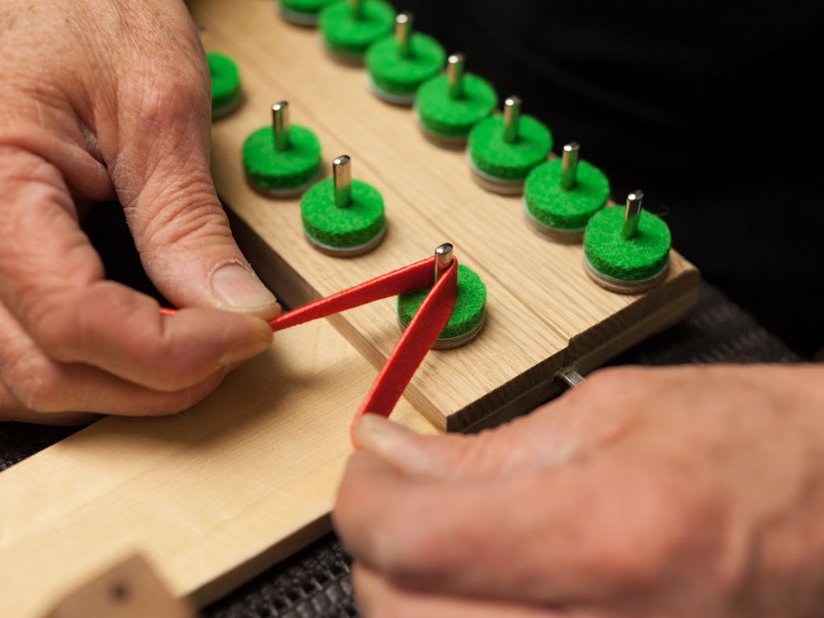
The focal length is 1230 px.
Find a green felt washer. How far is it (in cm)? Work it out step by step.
Location: (460, 311)
Edge pixels: (398, 319), (485, 303)
Size in the image = sqrt((485 - 398)^2 + (319 - 303)^2) = 88 px
True size ≈ 2.2 cm
Distance = focal length * true size / size in the image = 1230 * 2.2 / 88 = 30.8 cm
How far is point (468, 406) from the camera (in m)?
0.288
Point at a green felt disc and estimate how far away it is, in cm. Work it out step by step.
Location: (627, 251)
Edge pixels: (583, 238), (668, 253)
Size in the image = sqrt((668 - 583)^2 + (253 - 238)^2) = 86 px
True size ≈ 2.2 cm
Distance = focal length * true size / size in the image = 1230 * 2.2 / 86 = 31.5 cm
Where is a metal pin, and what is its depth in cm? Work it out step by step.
Location: (342, 181)
Edge pixels: (341, 155), (343, 208)
Size in the image = sqrt((343 - 341)^2 + (208 - 155)^2) = 53 px
True size ≈ 1.4 cm
Distance = focal length * true size / size in the image = 1230 * 1.4 / 53 = 32.5 cm
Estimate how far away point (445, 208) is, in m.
0.336
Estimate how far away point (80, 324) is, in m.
0.267
